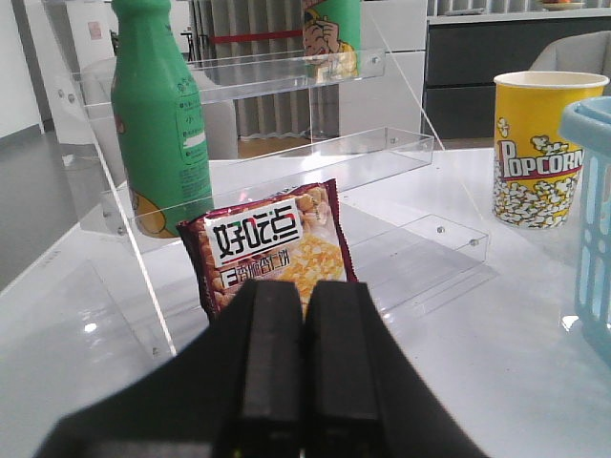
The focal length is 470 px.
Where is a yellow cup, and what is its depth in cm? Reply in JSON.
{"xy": [537, 164], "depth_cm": 54.6}
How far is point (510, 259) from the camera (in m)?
0.522
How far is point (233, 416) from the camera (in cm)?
7.0
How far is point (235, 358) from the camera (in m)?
0.082
